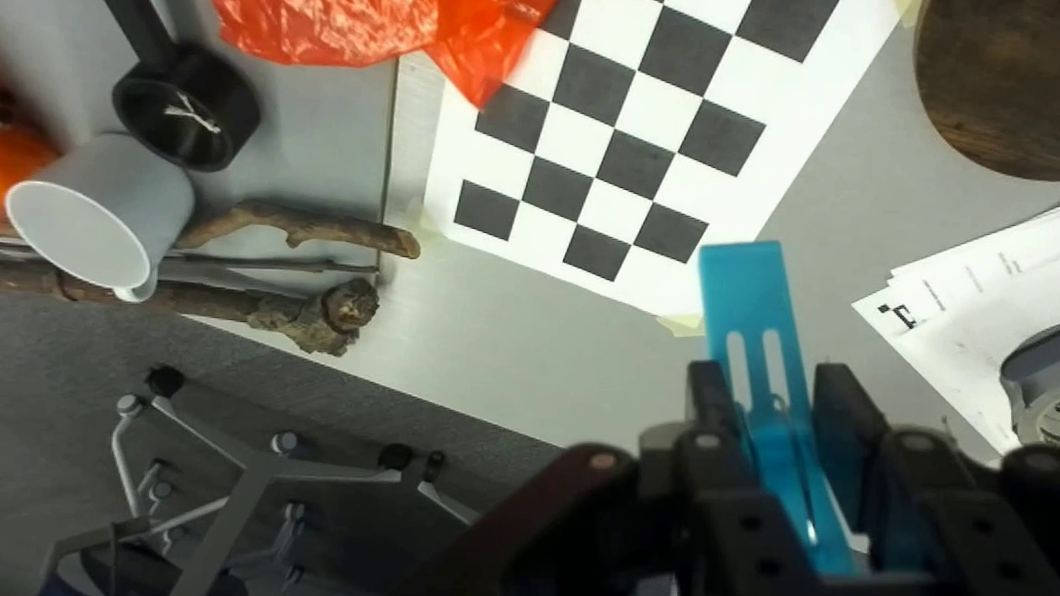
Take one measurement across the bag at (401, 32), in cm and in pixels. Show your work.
Real size ~ 18.3 cm
Edges: (220, 32), (532, 32)
Size in pixels = 532 - 220 = 312 px
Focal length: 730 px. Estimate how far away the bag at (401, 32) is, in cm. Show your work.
Distance from the camera = focal length * real size / size in pixels = 730 * 18.3 / 312 = 42.8 cm
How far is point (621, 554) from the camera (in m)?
0.120
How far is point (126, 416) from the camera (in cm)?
226.6
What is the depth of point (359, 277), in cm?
56.9
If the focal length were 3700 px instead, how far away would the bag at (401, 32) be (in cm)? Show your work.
Distance from the camera = focal length * real size / size in pixels = 3700 * 18.3 / 312 = 217.0 cm
